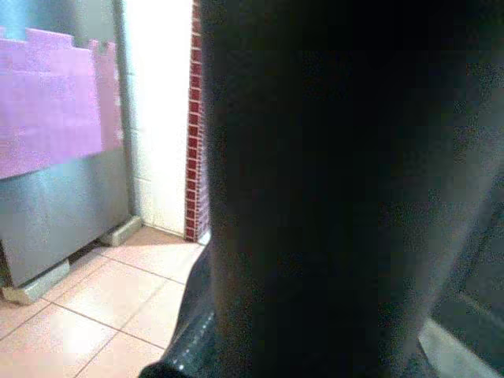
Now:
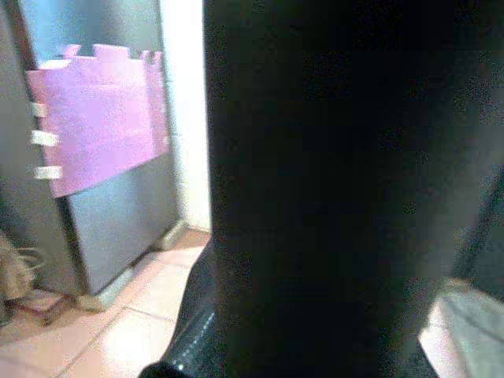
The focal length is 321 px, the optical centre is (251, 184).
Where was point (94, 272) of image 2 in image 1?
[18, 264]
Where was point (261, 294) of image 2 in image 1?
moved
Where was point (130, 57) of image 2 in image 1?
[74, 45]
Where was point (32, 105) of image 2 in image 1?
out of view
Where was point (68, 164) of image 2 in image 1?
out of view
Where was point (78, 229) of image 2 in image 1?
out of view
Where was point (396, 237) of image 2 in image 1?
on the gripper
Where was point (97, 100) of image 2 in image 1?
[28, 86]
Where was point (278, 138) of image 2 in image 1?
moved
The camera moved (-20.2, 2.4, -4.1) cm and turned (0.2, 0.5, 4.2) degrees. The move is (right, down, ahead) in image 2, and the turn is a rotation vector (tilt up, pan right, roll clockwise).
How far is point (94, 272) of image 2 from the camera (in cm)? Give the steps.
Match in image 1: (18, 264)
Lens distortion: small
Corrected for the turn = (18, 264) rotated by (-0.2, -0.5, -4.2) degrees = (20, 283)
Parallax in x = 20 - 94 = -74 px
Pixels from centre = 20 - 251 = -231 px
Depth = (focal length × move right - pixels from centre × move ahead) / parallax = (321 × (-20.2) - (-231) × (-4.1)) / (-74) = (-6484.2 - 947.1) / (-74) = -7431.3 / (-74) = 100.4 cm
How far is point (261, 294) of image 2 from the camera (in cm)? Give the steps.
Match in image 1: it moved, so can't triangulate
Estimated depth ≈ 7.2 cm
